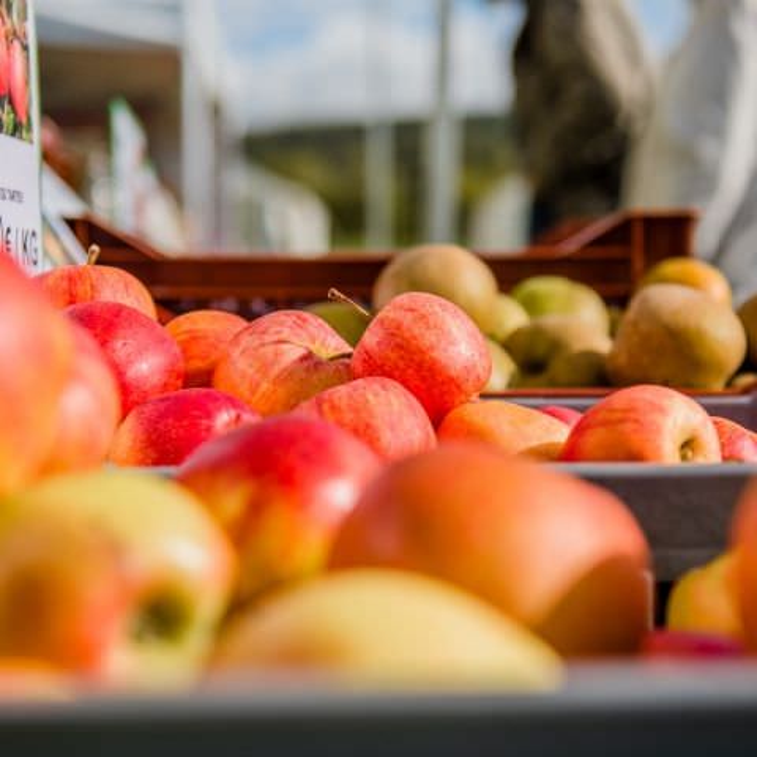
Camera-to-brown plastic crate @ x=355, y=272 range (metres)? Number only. 1.56
